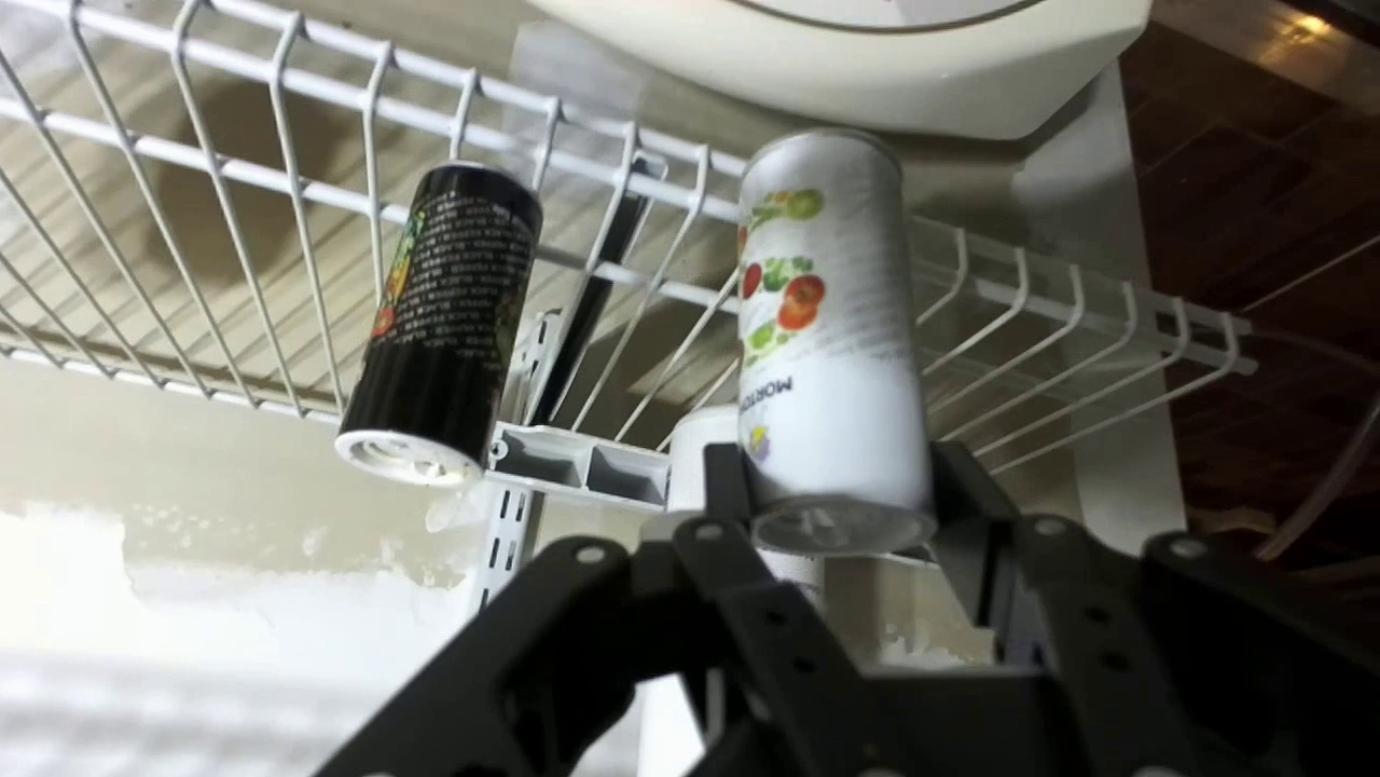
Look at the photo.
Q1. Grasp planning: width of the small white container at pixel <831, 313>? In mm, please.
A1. About 36mm

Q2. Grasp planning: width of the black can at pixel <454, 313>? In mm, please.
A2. About 39mm

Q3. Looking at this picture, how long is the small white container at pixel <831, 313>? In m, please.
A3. About 0.097m

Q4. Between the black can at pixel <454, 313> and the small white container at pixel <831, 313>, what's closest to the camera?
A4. The small white container

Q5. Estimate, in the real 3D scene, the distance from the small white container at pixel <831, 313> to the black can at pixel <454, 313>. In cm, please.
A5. About 11.4cm

